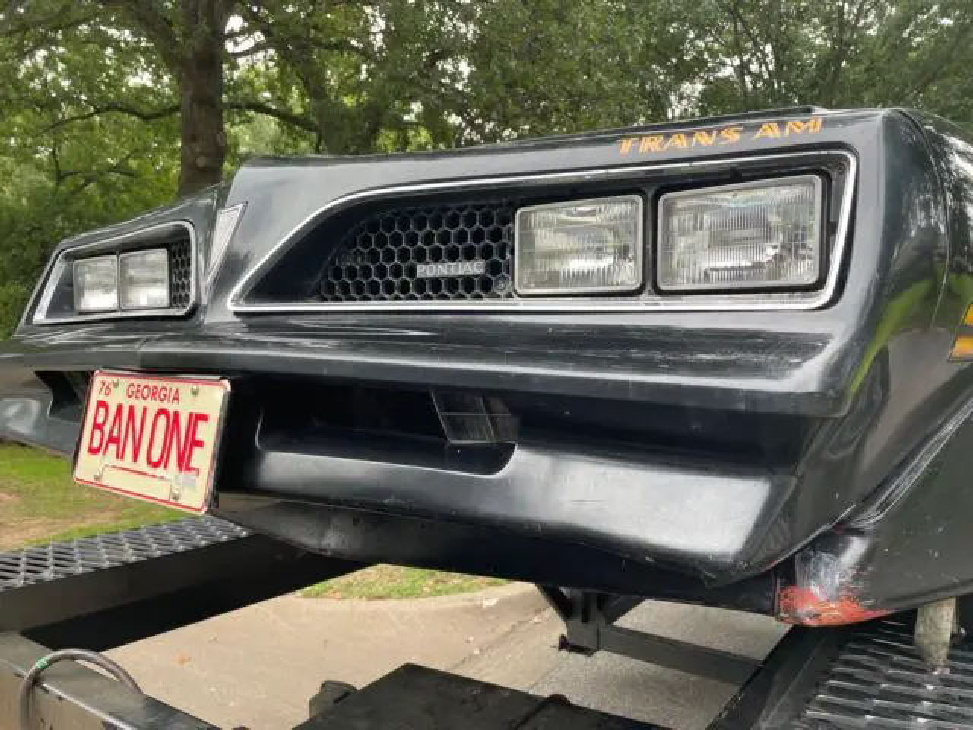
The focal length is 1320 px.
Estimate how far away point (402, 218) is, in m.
1.59
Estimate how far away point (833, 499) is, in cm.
121.1
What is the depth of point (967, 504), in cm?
132.1
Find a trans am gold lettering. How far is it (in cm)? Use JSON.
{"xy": [719, 136], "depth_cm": 130.4}
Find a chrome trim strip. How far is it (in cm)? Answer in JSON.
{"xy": [569, 304], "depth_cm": 138.7}
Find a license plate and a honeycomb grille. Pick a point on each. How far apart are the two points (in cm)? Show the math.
License plate: at (152, 437), depth ≈ 148.1 cm
Honeycomb grille: at (424, 256), depth ≈ 157.0 cm
Gap across the image ≈ 36.6 cm
Depth gap = 157.0 - 148.1 = 8.9 cm
Distance = sqrt(gap across the image^2 + depth gap^2) = sqrt(36.6^2 + 8.9^2) = 37.7 cm
